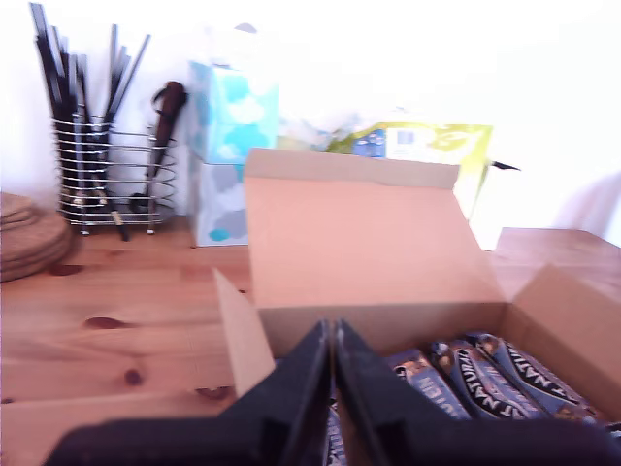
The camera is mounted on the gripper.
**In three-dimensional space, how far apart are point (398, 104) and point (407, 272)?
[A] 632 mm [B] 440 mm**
[B]

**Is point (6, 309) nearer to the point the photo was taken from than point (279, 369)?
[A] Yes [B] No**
[B]

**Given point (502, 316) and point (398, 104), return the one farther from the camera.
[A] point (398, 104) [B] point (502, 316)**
[A]

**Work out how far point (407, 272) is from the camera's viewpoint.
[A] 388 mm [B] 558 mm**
[A]

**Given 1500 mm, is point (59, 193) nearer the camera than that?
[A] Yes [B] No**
[A]

